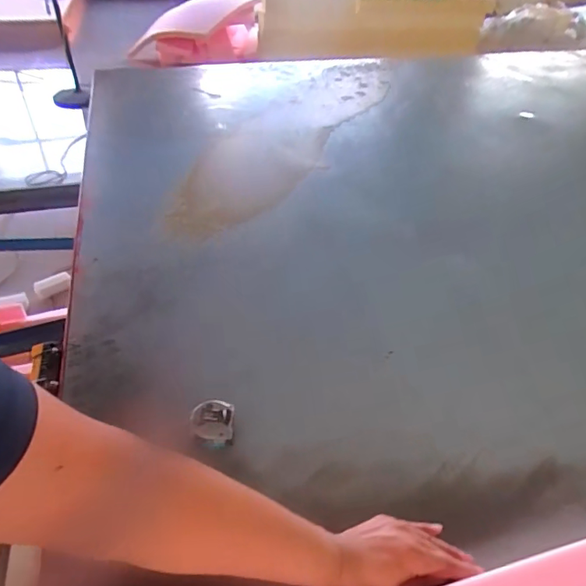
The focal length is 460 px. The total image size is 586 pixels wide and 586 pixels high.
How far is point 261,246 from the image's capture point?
1102 millimetres

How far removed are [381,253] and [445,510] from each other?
698 millimetres

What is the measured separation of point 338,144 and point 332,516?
3.602ft

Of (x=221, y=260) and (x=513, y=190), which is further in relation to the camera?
(x=513, y=190)

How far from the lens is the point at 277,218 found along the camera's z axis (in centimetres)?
105.8

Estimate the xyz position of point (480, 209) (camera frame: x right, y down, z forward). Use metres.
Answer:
(0.663, -0.294, 1.643)

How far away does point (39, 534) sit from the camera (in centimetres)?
28.7

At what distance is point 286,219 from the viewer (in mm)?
1068

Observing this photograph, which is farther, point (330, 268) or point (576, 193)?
point (576, 193)

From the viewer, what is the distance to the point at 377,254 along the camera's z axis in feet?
3.77

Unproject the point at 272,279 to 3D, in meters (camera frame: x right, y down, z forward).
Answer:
(-0.052, -0.034, 1.170)

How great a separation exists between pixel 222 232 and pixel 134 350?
411 mm

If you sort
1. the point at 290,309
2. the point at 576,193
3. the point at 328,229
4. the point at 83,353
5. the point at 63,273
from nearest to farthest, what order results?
1. the point at 83,353
2. the point at 328,229
3. the point at 290,309
4. the point at 576,193
5. the point at 63,273

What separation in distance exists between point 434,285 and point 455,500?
0.74 m

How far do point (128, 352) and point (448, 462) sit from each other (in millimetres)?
482

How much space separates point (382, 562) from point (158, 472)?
244mm

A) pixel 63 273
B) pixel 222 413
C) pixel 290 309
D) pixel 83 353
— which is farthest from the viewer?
pixel 63 273

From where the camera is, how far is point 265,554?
1.307 ft

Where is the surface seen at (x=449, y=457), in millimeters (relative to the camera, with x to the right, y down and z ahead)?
(201, 211, 591)

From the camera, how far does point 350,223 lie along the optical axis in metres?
1.10

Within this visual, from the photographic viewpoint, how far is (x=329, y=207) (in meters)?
1.06

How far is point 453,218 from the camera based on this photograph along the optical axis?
164.9 cm

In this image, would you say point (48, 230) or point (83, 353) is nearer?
point (83, 353)
